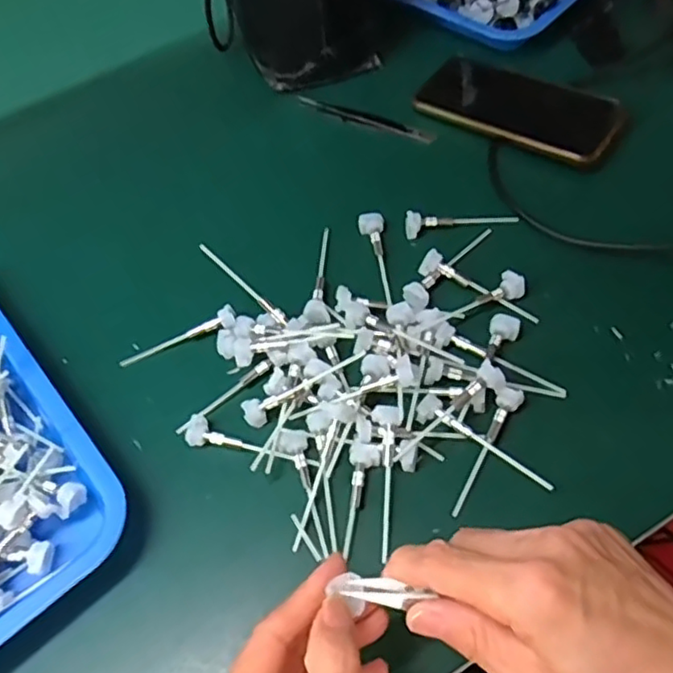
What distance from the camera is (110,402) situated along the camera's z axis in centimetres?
42.8

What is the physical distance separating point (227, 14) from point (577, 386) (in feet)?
1.543

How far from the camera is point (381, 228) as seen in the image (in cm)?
48.4

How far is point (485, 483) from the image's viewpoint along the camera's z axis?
381 mm

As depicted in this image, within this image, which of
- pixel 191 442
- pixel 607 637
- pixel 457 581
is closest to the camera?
pixel 607 637

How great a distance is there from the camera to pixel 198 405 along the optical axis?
1.387 ft

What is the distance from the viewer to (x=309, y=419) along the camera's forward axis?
1.323 ft

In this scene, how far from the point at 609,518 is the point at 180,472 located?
257 mm

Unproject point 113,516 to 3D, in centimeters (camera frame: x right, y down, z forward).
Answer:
(-12.9, 10.4, 36.9)

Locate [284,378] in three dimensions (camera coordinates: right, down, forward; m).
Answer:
(-0.034, 0.027, 0.415)

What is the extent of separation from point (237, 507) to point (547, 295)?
25.4 centimetres

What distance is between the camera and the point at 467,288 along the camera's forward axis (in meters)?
0.448

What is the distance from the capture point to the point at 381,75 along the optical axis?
58.4 cm

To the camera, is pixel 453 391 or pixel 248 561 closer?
pixel 248 561

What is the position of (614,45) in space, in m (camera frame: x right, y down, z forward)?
(0.255, -0.267, 0.588)

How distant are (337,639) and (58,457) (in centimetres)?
23.5

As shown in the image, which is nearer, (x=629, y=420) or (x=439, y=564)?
(x=439, y=564)

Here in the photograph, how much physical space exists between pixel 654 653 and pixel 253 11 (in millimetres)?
521

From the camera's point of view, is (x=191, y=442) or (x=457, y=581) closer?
(x=457, y=581)

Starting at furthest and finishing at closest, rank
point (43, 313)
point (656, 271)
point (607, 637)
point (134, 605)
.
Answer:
point (43, 313), point (656, 271), point (134, 605), point (607, 637)

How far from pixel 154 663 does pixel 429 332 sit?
0.835 feet

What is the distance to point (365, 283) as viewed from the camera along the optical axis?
46.1 centimetres

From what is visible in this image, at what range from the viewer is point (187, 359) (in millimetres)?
443
